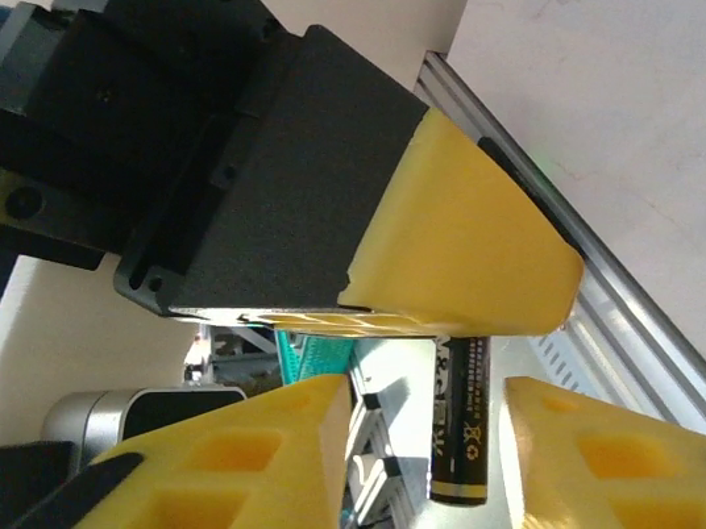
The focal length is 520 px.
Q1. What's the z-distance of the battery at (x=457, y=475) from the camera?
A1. around 8.6 centimetres

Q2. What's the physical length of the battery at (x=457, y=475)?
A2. around 2.7 centimetres

